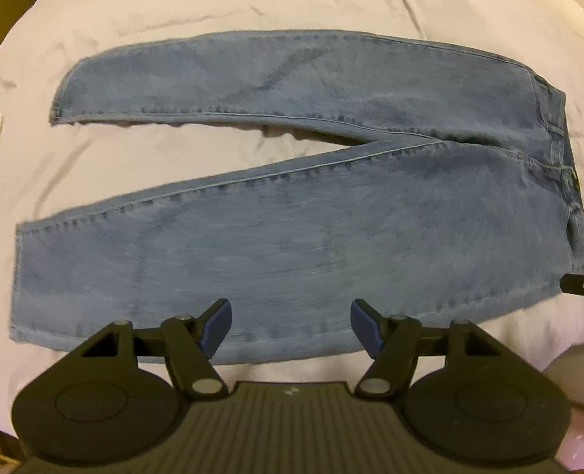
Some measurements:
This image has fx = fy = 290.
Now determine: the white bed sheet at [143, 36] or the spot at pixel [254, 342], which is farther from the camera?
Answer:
The white bed sheet at [143, 36].
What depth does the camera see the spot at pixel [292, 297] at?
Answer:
277 mm.
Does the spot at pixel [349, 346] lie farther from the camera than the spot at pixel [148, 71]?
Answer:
No.
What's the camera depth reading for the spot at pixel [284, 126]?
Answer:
349 mm.
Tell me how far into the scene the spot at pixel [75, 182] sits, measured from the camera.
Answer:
314 mm.
